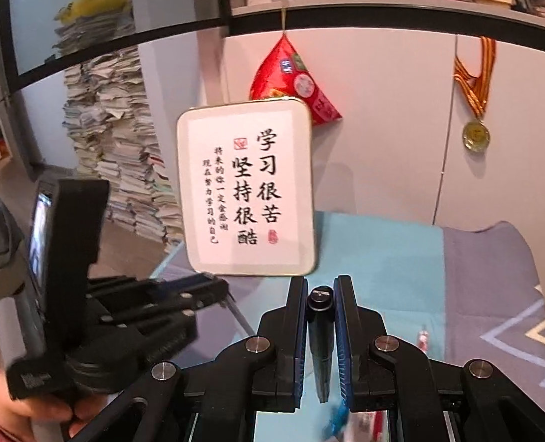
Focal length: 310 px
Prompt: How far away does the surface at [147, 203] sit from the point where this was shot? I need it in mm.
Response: 1258

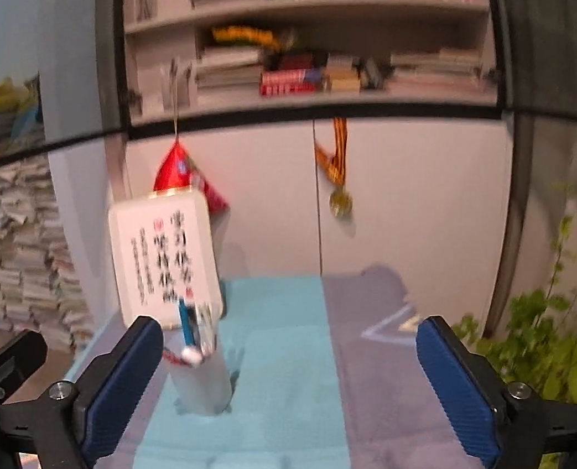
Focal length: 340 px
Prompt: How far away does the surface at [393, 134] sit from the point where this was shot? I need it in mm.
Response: 778

